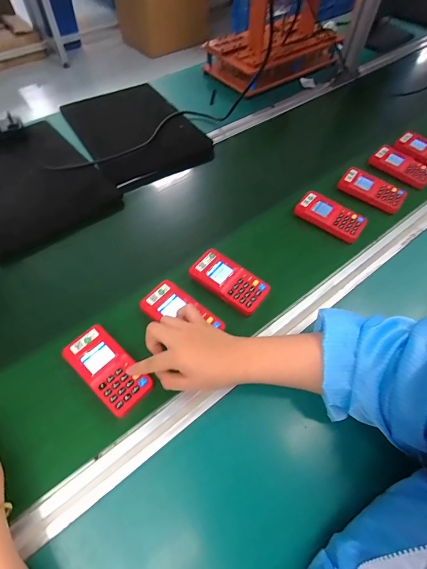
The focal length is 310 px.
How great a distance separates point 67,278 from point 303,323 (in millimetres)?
419

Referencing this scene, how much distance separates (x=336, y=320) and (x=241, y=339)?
4.64 inches

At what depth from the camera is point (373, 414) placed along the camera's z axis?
0.346 m

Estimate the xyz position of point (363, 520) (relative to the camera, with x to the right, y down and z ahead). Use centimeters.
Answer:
(13.9, 21.8, 28.1)

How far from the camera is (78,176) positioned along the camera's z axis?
63.4 cm

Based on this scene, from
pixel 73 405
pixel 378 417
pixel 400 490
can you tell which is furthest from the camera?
pixel 73 405

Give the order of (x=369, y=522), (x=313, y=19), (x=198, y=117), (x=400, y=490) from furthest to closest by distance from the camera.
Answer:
(x=313, y=19)
(x=198, y=117)
(x=400, y=490)
(x=369, y=522)

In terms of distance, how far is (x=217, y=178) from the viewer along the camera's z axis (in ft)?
3.970

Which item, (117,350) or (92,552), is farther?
(117,350)

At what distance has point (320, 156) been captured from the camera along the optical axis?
113.4 centimetres

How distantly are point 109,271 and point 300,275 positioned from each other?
0.813 meters

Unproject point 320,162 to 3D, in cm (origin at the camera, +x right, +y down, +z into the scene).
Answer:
(38.8, -44.1, 115.8)

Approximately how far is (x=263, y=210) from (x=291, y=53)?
1.711 ft

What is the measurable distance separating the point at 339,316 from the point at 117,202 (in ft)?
1.517

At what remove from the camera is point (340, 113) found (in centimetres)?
100.8

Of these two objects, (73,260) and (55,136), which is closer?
(73,260)

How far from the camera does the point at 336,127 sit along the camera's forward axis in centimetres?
105.4

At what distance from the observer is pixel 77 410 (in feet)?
1.306

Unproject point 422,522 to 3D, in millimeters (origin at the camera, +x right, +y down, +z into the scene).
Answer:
(167, 190, 244)

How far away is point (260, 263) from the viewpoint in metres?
1.302

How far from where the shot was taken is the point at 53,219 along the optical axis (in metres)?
0.571

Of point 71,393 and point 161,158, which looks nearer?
point 71,393

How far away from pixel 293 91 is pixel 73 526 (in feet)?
3.556
